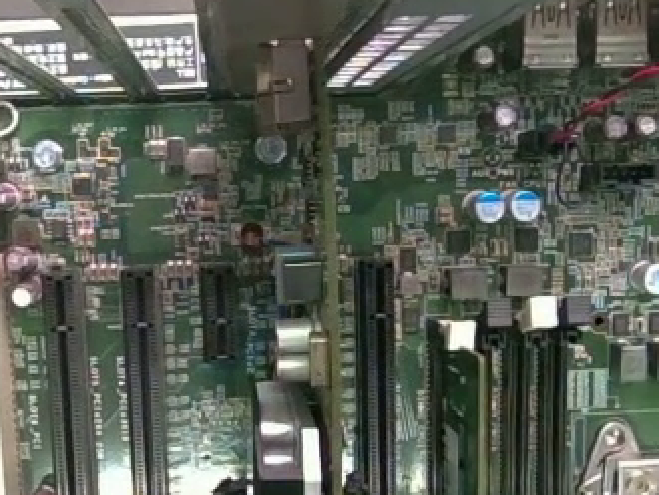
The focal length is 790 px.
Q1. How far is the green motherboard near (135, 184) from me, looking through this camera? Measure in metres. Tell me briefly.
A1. From the lens, the green motherboard near (135, 184) is about 0.205 metres away.

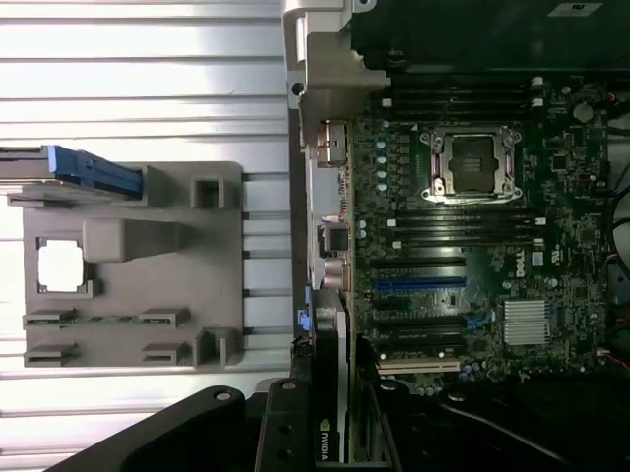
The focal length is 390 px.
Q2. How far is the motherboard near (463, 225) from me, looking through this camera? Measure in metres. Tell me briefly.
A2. From the lens, the motherboard near (463, 225) is about 0.384 metres away.

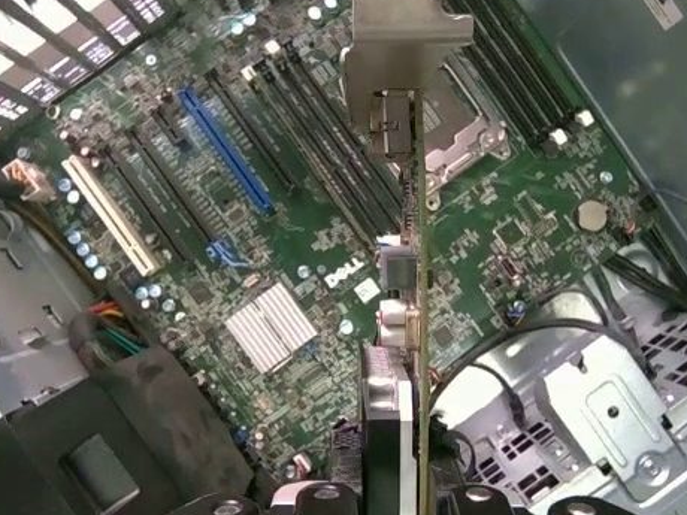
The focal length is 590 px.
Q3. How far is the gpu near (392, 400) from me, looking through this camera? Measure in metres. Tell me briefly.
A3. From the lens, the gpu near (392, 400) is about 0.139 metres away.

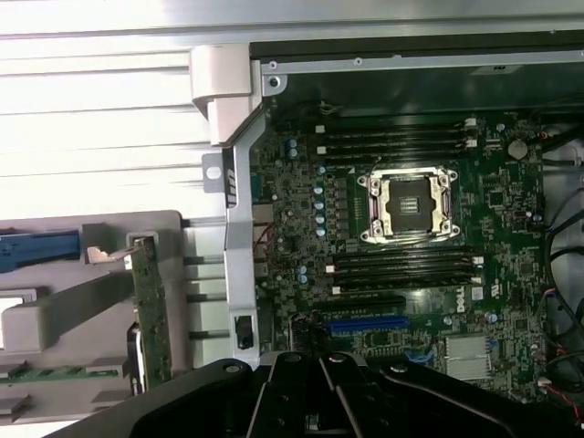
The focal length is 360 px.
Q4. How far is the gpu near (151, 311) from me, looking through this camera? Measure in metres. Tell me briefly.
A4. From the lens, the gpu near (151, 311) is about 0.314 metres away.

